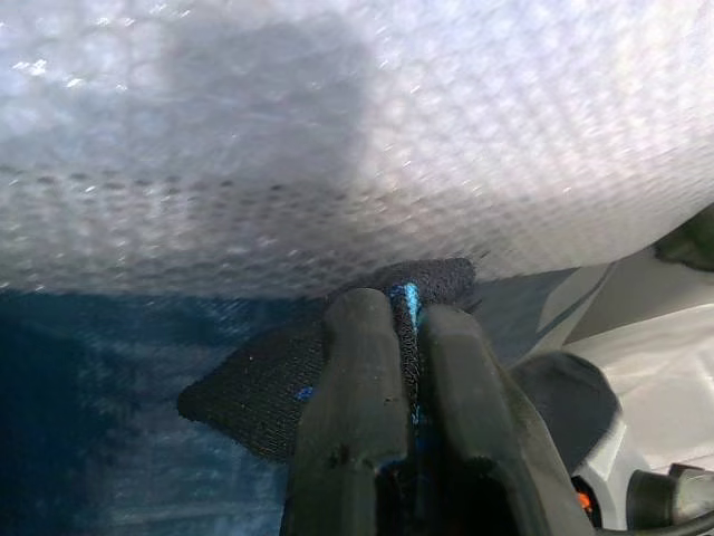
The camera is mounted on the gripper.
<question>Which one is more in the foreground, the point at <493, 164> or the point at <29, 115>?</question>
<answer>The point at <29, 115>.</answer>
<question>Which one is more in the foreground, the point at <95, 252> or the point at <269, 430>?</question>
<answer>The point at <269, 430>.</answer>
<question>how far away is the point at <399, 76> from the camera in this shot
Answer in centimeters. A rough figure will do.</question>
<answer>Approx. 11 cm.</answer>
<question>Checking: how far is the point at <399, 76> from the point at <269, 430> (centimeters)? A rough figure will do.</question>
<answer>Approx. 9 cm.</answer>
